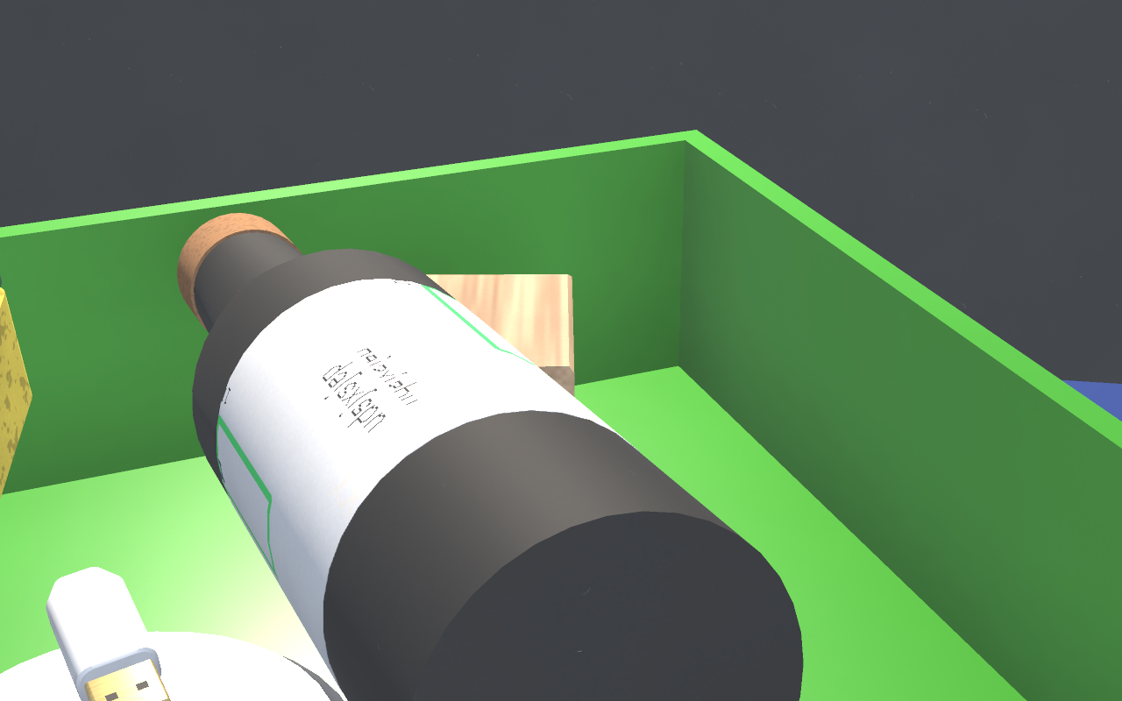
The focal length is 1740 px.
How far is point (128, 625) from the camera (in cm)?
32.5
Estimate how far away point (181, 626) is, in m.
0.41
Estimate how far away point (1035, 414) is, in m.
0.36
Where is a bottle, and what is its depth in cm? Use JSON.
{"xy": [458, 497], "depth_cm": 24.3}
